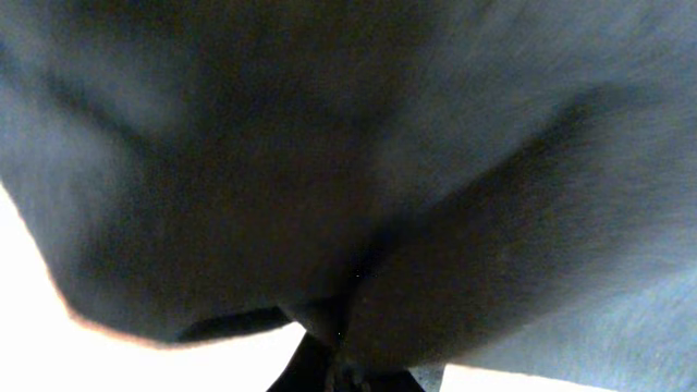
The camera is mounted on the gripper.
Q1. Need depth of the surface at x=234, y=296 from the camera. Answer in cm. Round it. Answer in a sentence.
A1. Along the camera's viewing axis, the surface at x=234, y=296 is 10 cm out.

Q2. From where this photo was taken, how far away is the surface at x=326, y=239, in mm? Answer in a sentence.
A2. The surface at x=326, y=239 lies at roughly 93 mm from the camera.

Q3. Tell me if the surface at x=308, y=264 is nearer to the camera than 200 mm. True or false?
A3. true

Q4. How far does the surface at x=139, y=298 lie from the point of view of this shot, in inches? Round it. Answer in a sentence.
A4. Seen from the camera, the surface at x=139, y=298 lies at a depth of 4 in.

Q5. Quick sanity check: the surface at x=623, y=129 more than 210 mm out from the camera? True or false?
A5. false

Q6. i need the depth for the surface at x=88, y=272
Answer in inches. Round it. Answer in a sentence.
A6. The camera sees the surface at x=88, y=272 at a depth of 4 in.

